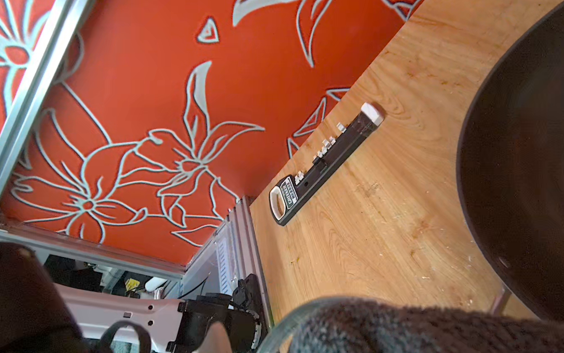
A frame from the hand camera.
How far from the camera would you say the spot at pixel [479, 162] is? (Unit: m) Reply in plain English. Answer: Roughly 0.251 m.
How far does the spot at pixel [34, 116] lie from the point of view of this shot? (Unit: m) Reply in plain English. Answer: Looks like 0.513 m.
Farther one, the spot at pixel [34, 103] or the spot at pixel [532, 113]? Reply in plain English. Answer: That would be the spot at pixel [34, 103].
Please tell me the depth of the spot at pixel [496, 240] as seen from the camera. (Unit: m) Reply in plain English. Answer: Depth: 0.214 m.
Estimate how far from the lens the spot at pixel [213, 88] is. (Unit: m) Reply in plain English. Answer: About 0.576 m from the camera.
